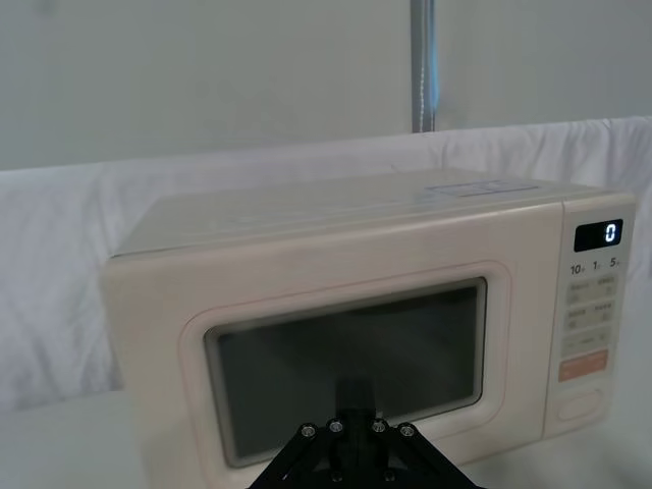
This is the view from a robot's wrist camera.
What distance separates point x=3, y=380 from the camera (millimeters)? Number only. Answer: 576
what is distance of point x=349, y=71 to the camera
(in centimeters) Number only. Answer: 85
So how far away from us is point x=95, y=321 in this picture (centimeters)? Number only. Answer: 59
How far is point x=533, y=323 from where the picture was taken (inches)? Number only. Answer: 14
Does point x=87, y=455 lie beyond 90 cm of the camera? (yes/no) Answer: No
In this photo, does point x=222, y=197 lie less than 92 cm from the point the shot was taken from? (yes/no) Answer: Yes
